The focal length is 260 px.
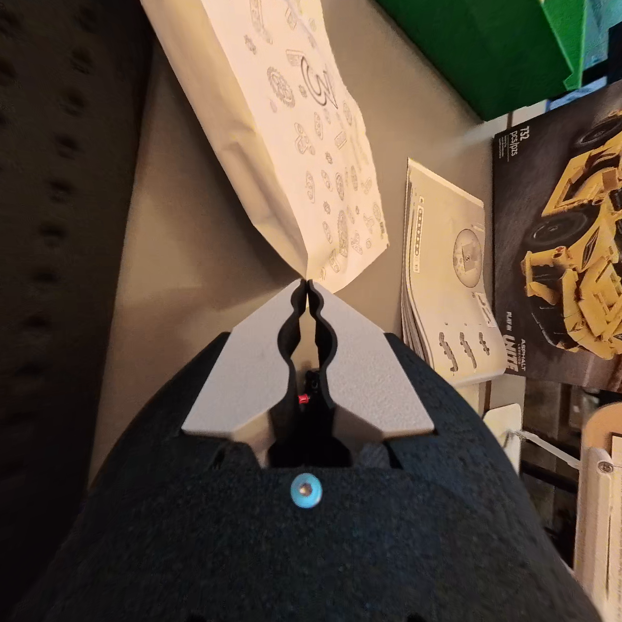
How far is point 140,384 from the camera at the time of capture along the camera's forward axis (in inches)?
6.36

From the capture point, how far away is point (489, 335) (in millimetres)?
363

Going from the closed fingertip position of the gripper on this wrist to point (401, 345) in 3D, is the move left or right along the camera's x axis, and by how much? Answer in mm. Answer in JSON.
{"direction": "right", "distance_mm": 32}

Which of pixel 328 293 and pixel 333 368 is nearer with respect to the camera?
pixel 333 368

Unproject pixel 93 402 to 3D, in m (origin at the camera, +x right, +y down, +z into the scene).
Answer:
(-0.117, 0.049, 0.140)

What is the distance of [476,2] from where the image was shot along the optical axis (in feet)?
0.832

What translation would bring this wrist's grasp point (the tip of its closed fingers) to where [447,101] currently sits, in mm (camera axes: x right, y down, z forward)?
(182, -263, 194)

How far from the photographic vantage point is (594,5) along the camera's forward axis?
7.204 ft

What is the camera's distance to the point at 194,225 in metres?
0.177

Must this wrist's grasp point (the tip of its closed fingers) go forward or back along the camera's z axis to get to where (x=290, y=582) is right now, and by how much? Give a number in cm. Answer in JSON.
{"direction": "back", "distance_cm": 11.3}

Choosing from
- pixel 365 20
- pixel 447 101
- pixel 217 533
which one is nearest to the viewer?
pixel 217 533

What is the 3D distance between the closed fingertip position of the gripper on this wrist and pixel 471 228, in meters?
0.353

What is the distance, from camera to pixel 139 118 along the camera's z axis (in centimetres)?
14.9

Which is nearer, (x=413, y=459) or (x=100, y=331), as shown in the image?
(x=413, y=459)

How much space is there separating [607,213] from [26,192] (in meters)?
0.544

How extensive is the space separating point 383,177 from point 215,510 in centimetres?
31.1

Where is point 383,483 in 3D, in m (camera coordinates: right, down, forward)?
(0.014, 0.033, 0.051)

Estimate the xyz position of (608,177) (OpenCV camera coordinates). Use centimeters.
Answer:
(36.9, -16.6, 32.3)

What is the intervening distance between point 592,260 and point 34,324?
543 millimetres

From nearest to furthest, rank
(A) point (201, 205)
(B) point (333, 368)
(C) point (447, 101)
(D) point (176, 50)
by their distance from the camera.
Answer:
1. (B) point (333, 368)
2. (D) point (176, 50)
3. (A) point (201, 205)
4. (C) point (447, 101)

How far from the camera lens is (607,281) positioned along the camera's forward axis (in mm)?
329

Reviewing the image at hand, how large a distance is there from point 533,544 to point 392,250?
0.275 metres

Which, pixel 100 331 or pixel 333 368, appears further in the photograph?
pixel 100 331

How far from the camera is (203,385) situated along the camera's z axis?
0.076 meters

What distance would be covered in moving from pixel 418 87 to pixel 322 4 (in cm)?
14.3

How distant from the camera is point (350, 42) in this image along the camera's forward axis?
250mm

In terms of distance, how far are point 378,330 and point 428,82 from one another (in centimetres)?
38.8
